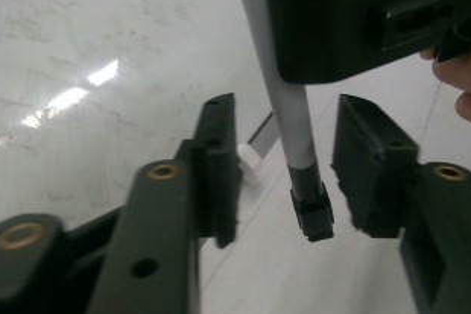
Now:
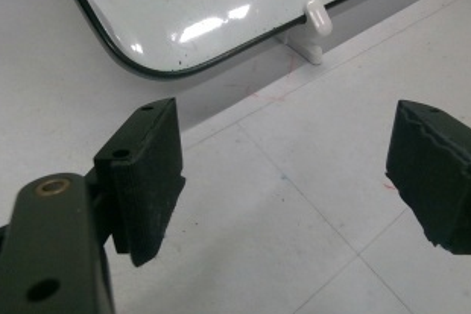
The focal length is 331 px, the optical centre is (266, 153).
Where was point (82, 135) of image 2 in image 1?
out of view
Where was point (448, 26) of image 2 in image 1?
[253, 258]
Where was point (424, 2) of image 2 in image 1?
hidden
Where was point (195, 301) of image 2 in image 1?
out of view
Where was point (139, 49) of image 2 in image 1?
out of view
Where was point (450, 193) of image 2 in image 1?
on the gripper
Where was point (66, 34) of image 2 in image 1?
out of view
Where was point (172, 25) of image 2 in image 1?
out of view
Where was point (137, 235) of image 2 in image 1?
on the gripper
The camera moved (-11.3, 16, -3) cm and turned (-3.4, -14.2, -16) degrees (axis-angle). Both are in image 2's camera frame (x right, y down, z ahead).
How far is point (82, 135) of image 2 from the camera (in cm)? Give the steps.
Same point in image 1: out of view, so can't triangulate
Depth by eye ≈ 17.2 cm
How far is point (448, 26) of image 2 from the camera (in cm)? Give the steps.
Same point in image 1: (253, 258)
Lens distortion: small
Corrected for the turn = (253, 258) rotated by (3.4, 14.2, 16) degrees = (309, 242)
Shift in y = 242 - 26 = 216 px
Pixels from centre = 242 - 153 = 89 px
Depth = (focal length · move down - pixels from centre · move ahead) / shift = (331 · 16 - 89 · (-3)) / 216 = (5296 - (-267)) / 216 = 5563 / 216 = 25.8 cm
